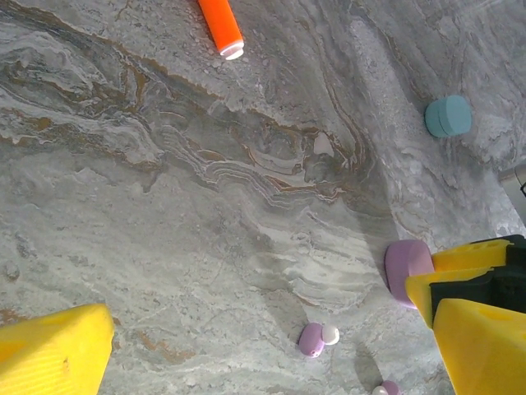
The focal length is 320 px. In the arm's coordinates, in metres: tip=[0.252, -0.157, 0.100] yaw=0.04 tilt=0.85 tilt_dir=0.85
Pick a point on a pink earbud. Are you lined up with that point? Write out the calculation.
Pink earbud: pixel (311, 339)
Spot straight below the gripper: (164, 285)
Error right in the picture: about 0.094 m
Error up in the picture: about -0.041 m
Picture right, in the arm's axes = (cos(yaw), sin(yaw)) = (cos(0.04), sin(0.04)) = (0.999, 0.040)
Picture up, in the arm's axes = (-sin(yaw), cos(yaw)) = (-0.040, 0.999)
Move = error right * picture right + error up * picture up = 0.094 * (0.999, 0.040) + (-0.041) * (-0.040, 0.999) = (0.096, -0.037) m
Goal = tip + move = (0.252, -0.157) + (0.096, -0.037) = (0.348, -0.194) m
Length of the move = sqrt(0.096^2 + (-0.037)^2) = 0.103 m
Lined up (within 0.02 m)? 0.103 >= 0.02, so no
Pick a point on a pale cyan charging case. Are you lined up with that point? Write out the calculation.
Pale cyan charging case: pixel (449, 115)
Spot straight below the gripper: (164, 285)
Error right in the picture: about 0.272 m
Error up in the picture: about 0.145 m
Picture right, in the arm's axes = (cos(yaw), sin(yaw)) = (cos(0.04), sin(0.04)) = (0.999, 0.040)
Picture up, in the arm's axes = (-sin(yaw), cos(yaw)) = (-0.040, 0.999)
Move = error right * picture right + error up * picture up = 0.272 * (0.999, 0.040) + 0.145 * (-0.040, 0.999) = (0.266, 0.156) m
Goal = tip + move = (0.252, -0.157) + (0.266, 0.156) = (0.518, -0.001) m
Length of the move = sqrt(0.266^2 + 0.156^2) = 0.308 m
Lined up (within 0.02 m)? 0.308 >= 0.02, so no
